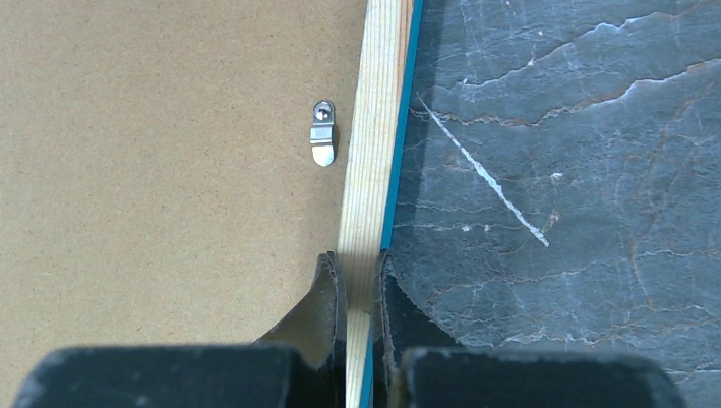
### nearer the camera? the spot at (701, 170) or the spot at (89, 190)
spot at (701, 170)

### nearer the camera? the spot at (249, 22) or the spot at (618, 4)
spot at (618, 4)

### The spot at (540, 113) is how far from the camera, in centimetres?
14.8

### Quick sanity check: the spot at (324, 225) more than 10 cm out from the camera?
Yep

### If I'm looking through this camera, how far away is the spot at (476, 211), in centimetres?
15.4

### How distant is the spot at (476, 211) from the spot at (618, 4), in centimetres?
8.1

